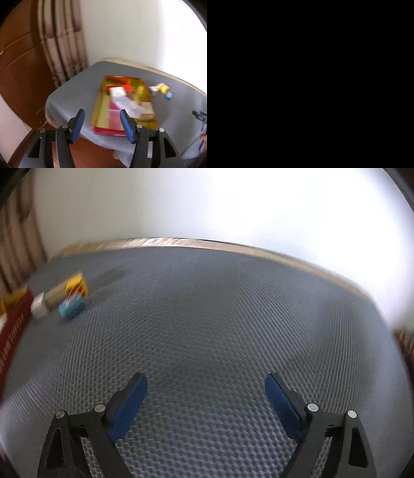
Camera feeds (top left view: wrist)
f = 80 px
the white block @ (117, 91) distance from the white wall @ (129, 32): 51.8 cm
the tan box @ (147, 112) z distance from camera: 19.8 cm
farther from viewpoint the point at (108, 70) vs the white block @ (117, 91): the point at (108, 70)
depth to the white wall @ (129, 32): 49.1 cm
